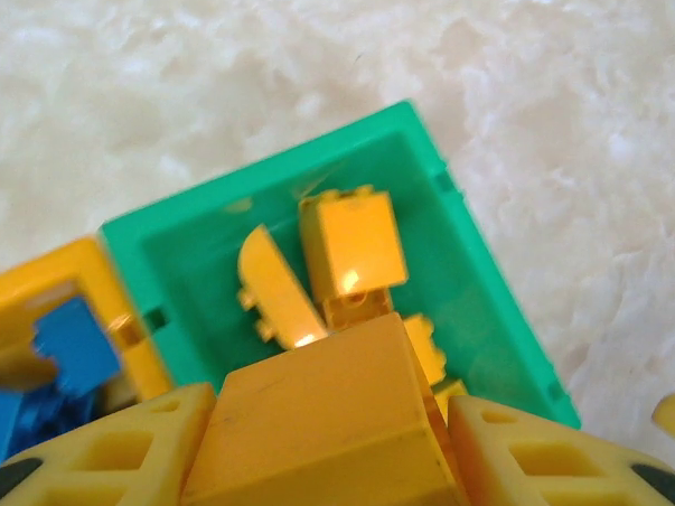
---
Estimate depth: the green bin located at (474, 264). 0.165 meters.
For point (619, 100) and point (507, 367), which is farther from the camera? Point (619, 100).
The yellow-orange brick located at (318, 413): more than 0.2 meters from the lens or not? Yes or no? No.
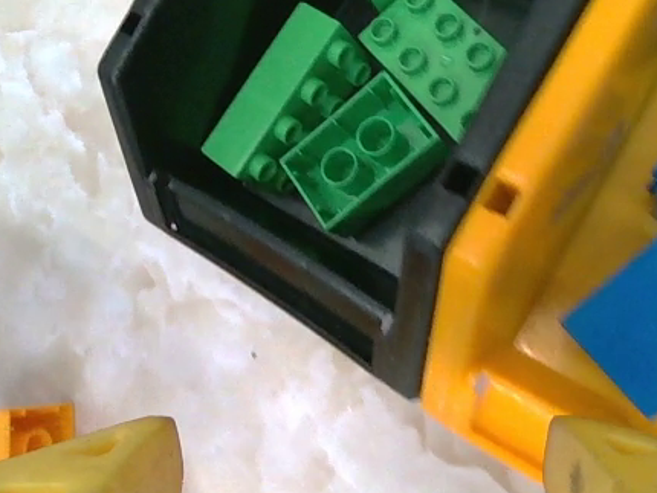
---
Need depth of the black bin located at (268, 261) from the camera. 0.188 meters.
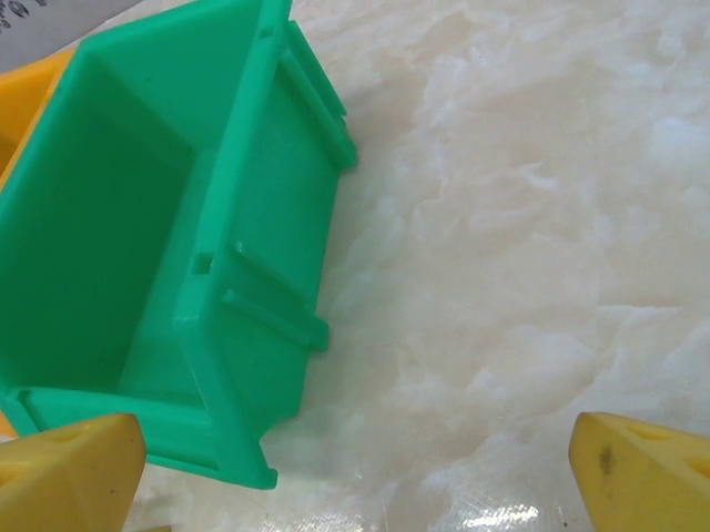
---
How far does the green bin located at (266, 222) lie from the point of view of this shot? 0.149 meters.
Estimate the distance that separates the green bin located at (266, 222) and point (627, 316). 0.124 meters.
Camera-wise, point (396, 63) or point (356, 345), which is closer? Point (356, 345).
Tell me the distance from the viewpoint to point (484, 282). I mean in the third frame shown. 0.167 meters.
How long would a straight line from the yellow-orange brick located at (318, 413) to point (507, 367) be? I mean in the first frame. 0.126 meters.
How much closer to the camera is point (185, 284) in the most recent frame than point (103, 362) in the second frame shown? 0.143 meters.
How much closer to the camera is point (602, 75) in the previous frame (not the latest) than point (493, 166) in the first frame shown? 0.144 meters.
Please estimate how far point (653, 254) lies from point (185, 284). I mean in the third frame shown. 0.151 meters.
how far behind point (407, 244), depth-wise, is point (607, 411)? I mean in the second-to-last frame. 0.030 meters.
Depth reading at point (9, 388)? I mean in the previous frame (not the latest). 0.279 meters.
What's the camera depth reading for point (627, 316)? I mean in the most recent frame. 0.143 meters.
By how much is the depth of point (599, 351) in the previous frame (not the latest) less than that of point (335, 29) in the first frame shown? 0.103 meters.
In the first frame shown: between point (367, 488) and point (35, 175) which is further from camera Point (35, 175).
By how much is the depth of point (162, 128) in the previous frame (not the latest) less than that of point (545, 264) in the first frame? 0.063 meters.
